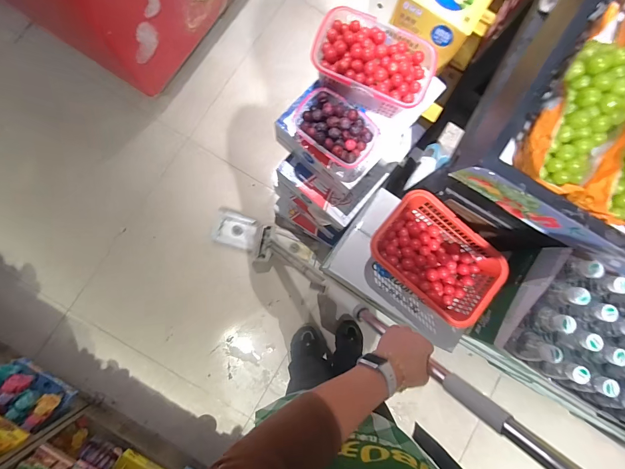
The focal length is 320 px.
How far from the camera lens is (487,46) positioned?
1027mm

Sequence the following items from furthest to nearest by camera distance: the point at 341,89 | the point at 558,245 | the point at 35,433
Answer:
1. the point at 35,433
2. the point at 341,89
3. the point at 558,245

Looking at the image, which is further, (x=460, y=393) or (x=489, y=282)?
(x=489, y=282)

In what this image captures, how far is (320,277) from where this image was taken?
0.848 metres

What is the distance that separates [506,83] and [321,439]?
73.6 cm

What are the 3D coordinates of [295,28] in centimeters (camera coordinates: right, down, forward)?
(-6.6, -82.4, 126.6)

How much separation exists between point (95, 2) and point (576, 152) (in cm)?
119.3

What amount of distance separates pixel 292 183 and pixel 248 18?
0.839m

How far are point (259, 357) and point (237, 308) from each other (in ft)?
0.688

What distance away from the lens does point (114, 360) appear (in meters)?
1.184

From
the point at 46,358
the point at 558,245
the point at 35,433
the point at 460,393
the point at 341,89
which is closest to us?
the point at 460,393

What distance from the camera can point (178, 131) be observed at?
4.136 ft

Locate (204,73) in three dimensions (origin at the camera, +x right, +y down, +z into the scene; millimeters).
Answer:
(-442, -655, 1290)

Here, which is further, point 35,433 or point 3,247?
point 3,247

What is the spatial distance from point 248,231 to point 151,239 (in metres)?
0.386

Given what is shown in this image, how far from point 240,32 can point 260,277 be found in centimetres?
99.5

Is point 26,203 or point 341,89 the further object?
point 26,203

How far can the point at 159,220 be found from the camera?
4.064ft

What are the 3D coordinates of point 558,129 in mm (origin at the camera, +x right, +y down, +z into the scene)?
(396, -169, 509)

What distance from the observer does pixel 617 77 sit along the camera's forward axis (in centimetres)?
48.1

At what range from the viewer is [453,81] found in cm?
114.7

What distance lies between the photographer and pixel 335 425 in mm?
373

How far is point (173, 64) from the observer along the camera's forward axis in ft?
3.809
